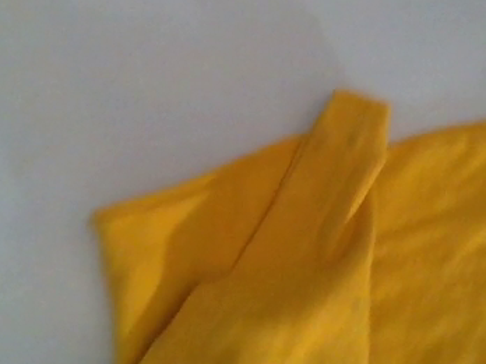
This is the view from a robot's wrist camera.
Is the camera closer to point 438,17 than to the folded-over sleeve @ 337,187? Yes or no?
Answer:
no
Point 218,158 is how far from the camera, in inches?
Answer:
8.5 in, roughly.
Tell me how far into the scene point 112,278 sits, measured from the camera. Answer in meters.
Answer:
The camera is 0.199 m from point 112,278.
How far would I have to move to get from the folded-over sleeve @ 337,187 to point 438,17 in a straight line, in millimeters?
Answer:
Straight line: 95 mm.
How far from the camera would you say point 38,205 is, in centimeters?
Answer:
That's 20.7 cm.
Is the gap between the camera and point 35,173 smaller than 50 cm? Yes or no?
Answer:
yes
